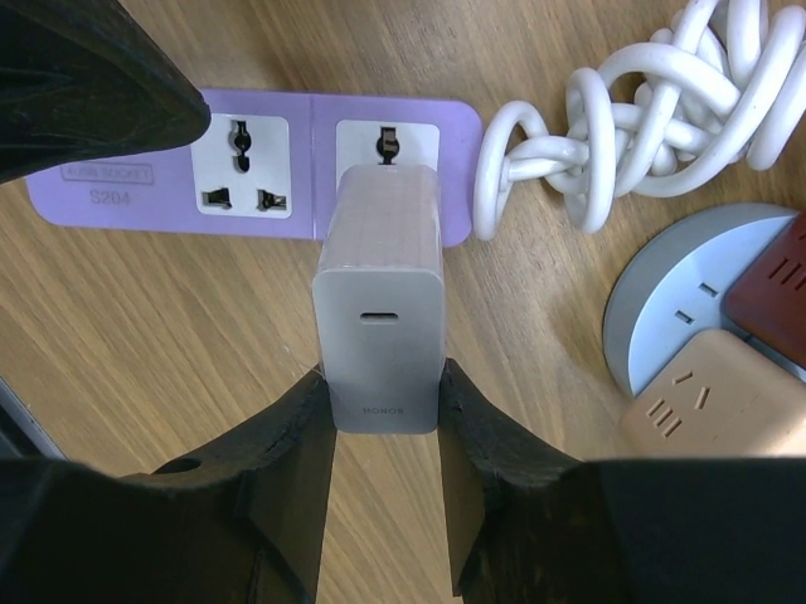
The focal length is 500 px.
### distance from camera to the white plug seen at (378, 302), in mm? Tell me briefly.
Along the camera's viewing axis, the white plug seen at (378, 302) is 108 mm out.

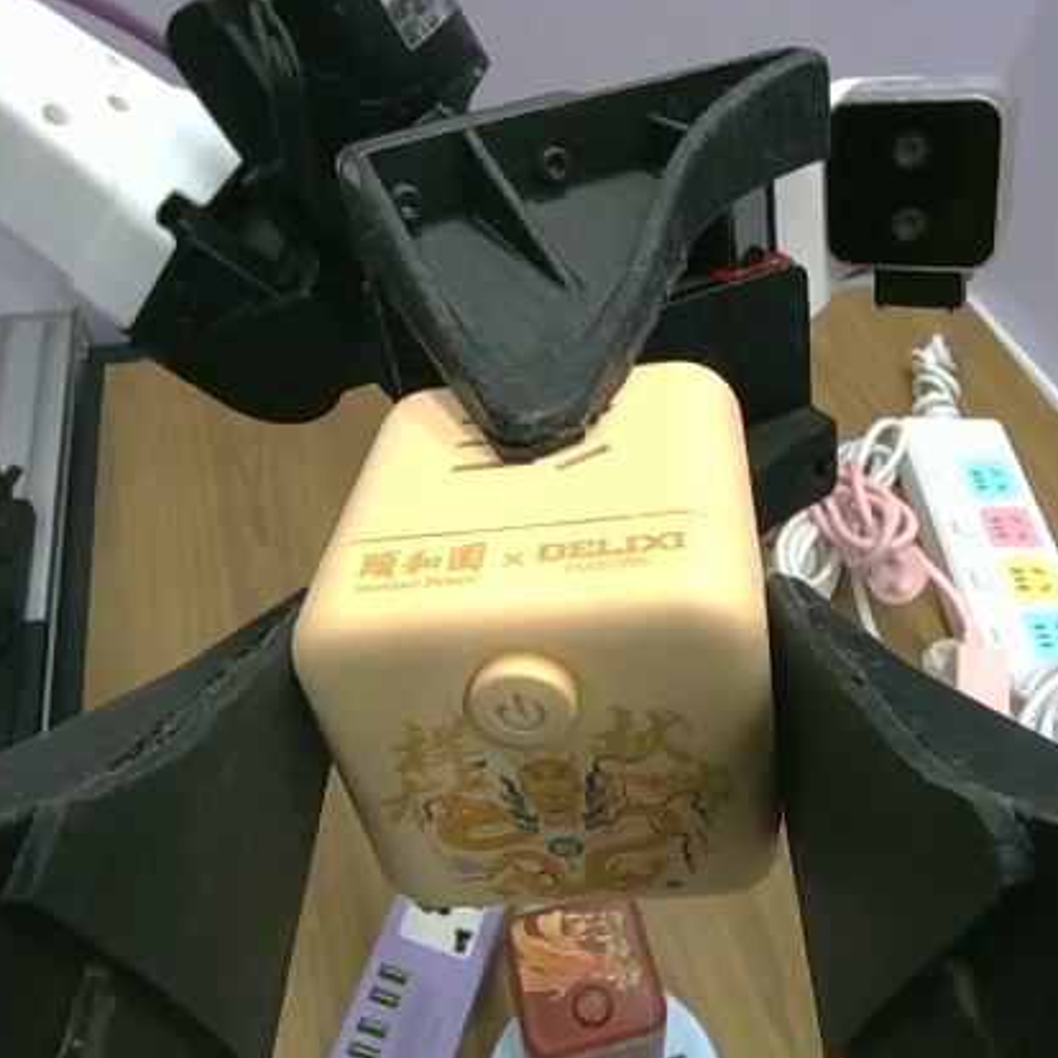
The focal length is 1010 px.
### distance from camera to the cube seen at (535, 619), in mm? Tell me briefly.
Along the camera's viewing axis, the cube seen at (535, 619) is 112 mm out.

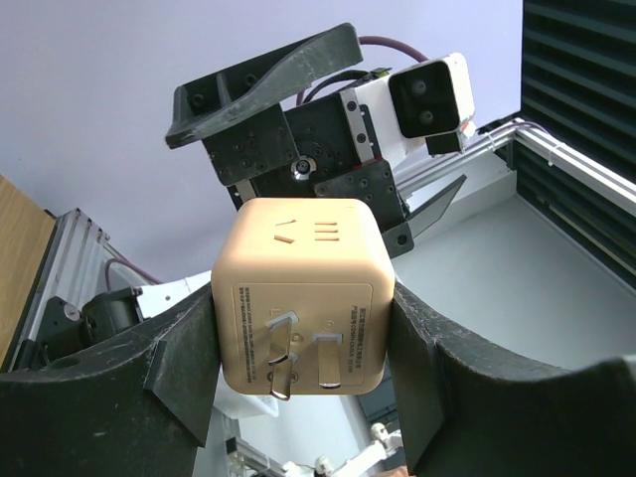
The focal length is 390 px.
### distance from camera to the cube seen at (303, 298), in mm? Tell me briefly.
Along the camera's viewing axis, the cube seen at (303, 298) is 121 mm out.

